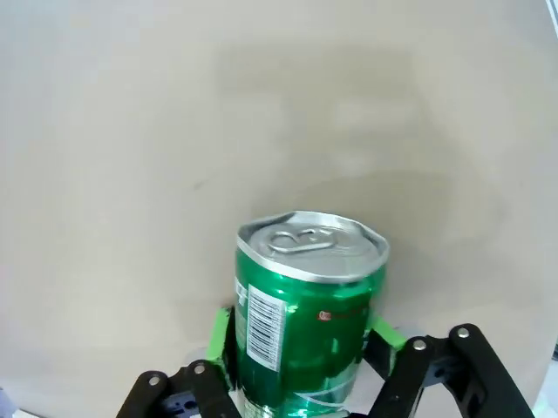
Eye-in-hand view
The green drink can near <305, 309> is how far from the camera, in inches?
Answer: 3.4 in
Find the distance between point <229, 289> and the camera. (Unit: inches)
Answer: 5.8 in
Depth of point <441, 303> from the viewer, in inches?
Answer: 5.4 in
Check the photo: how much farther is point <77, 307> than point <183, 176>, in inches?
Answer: 1.4 in
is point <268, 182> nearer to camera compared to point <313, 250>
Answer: No
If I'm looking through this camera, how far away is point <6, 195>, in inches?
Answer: 5.8 in
